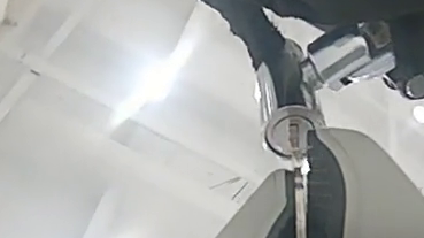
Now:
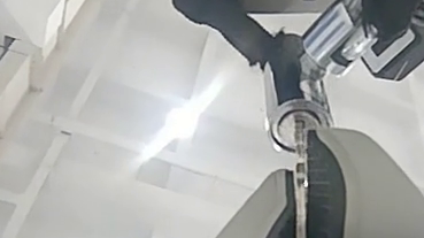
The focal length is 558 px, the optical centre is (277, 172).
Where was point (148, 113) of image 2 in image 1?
[123, 67]
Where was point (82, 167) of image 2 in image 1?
[45, 111]
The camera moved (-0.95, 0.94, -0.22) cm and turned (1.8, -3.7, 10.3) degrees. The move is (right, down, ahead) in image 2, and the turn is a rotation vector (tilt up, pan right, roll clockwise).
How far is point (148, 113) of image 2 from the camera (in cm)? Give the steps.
Same point in image 1: (123, 67)
Lens distortion: small
Without the rotation = (123, 67) rotated by (-1.8, 3.7, -10.3) degrees = (147, 112)
Parallax in x = 147 - 148 = -1 px, too small to triangulate
Depth by eye ≈ 450.2 cm
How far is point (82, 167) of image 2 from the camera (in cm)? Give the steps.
Same point in image 1: (45, 111)
Lens distortion: too large to triangulate
Depth by eye ≈ 414.2 cm
